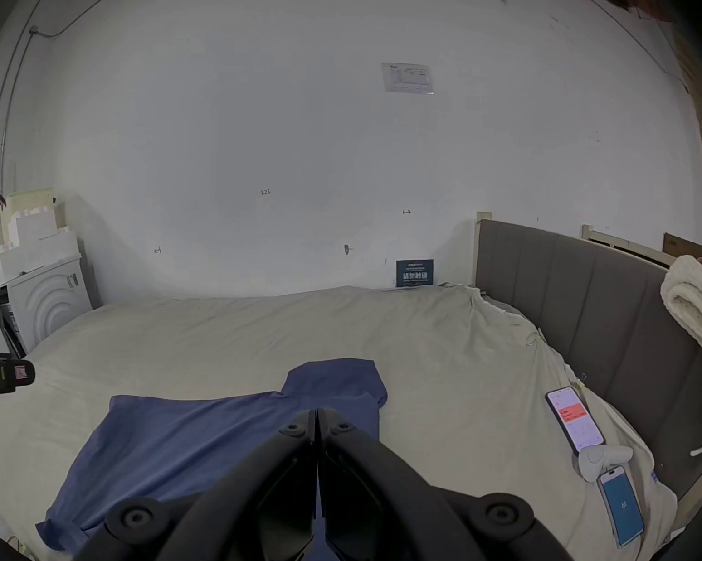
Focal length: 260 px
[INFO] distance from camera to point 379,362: 58.9 cm
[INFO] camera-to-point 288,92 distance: 92.6 cm
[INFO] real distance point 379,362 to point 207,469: 43.2 cm
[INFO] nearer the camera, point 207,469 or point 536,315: point 207,469
